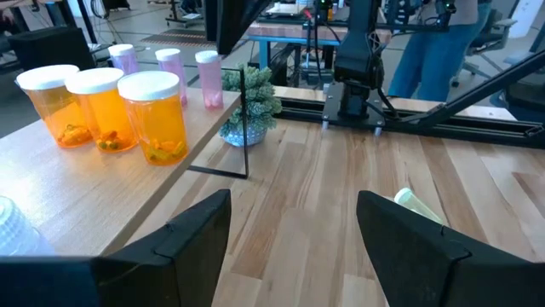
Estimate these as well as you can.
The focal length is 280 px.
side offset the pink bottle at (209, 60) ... 8 centimetres left
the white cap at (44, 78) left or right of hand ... left
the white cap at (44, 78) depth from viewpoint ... 24 centimetres
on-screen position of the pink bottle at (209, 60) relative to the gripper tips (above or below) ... above
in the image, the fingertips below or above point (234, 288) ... above
